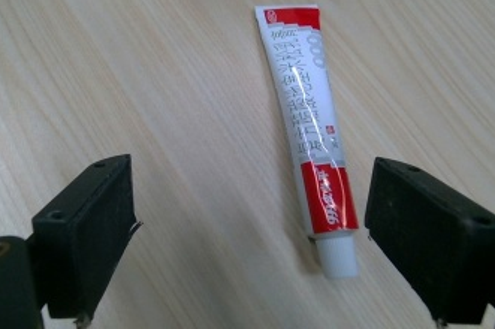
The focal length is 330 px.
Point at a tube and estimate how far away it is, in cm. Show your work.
Pixel: (287, 23)
Opposite edges: (286, 7), (335, 278)
Size in the image = √((335 − 286)² + (278 − 7)²) = 275 px
Physical size ≈ 13.3 cm
Distance from the camera = focal length × physical size ÷ size in the image = 330 × 13.3 ÷ 275 = 16.0 cm
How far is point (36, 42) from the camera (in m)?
0.14
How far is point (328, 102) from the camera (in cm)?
14.8
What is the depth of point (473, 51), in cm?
20.2
